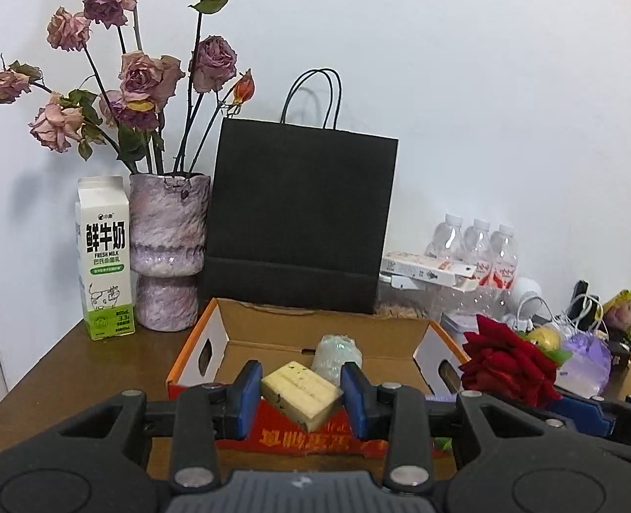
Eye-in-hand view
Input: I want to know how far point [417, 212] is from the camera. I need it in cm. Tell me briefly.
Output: The estimated depth of point [417, 212] from the camera is 65.0 cm.
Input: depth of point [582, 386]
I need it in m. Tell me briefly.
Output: Relative to the camera, point [582, 386] sits at a depth of 0.454 m.
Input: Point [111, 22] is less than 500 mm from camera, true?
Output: yep
